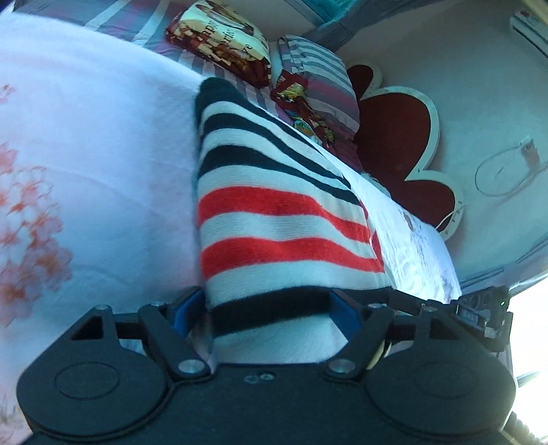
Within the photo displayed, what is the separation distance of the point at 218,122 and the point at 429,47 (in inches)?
79.79

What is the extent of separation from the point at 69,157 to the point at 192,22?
3.244ft

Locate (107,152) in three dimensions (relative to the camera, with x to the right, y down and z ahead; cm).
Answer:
(-10.5, -5.2, 13.7)

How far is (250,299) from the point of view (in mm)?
126

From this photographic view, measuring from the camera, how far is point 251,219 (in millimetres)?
149

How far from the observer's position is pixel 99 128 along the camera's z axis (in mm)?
137

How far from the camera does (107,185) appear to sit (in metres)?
0.130

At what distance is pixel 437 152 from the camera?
1182 mm

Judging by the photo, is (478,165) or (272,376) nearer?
(272,376)

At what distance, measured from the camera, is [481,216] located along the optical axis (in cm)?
95.4

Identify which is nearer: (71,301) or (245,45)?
(71,301)

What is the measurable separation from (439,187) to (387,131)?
494 millimetres

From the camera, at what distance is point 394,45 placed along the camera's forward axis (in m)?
1.401

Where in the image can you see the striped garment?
(274, 219)

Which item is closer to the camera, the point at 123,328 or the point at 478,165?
the point at 123,328

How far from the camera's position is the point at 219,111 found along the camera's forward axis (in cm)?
18.3

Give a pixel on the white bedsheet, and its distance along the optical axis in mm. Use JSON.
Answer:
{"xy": [103, 144], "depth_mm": 136}

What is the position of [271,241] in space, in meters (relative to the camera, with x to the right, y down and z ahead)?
(0.002, 0.005, 0.148)
